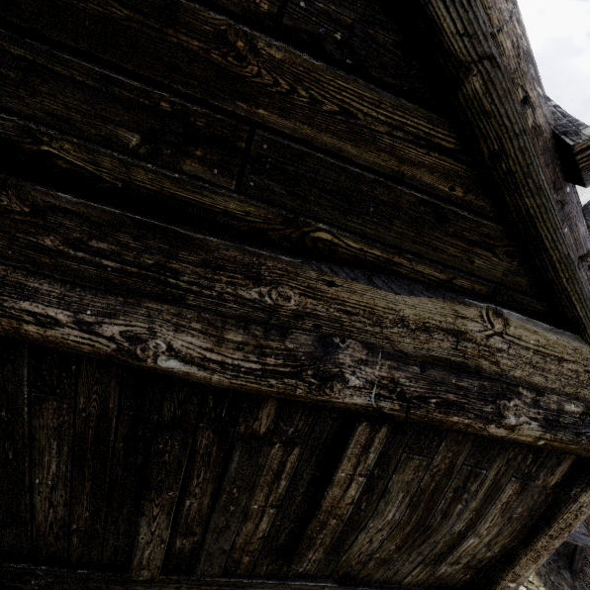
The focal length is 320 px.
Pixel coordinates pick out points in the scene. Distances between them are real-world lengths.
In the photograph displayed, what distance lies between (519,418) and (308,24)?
7.74ft

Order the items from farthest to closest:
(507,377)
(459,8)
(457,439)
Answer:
(457,439), (507,377), (459,8)

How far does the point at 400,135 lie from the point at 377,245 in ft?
1.68

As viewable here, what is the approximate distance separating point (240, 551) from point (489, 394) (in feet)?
7.57

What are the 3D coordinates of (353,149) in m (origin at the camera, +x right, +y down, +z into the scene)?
(0.25, -0.62, 1.36)

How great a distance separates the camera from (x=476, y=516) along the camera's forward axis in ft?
8.28

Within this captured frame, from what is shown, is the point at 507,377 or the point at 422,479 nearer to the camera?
the point at 507,377

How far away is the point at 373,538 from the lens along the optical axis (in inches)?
102

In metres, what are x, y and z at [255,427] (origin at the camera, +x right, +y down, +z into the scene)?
(-0.24, 0.83, 1.99)

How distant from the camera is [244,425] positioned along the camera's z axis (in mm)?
1985

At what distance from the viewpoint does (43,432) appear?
1.96 meters

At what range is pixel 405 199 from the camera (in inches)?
58.2

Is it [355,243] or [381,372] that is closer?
[355,243]

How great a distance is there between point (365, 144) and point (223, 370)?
127 centimetres

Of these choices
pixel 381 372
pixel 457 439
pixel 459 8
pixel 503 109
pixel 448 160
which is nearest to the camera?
pixel 459 8

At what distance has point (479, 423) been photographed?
1.94 m

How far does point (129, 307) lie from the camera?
1585 millimetres

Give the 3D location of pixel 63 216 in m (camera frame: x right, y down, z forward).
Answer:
(-1.04, -0.35, 1.44)

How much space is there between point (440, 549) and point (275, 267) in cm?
294

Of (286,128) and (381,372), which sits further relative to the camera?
(381,372)

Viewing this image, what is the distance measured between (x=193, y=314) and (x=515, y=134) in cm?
162

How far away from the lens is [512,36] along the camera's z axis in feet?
3.56

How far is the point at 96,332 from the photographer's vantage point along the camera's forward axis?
1.56 m
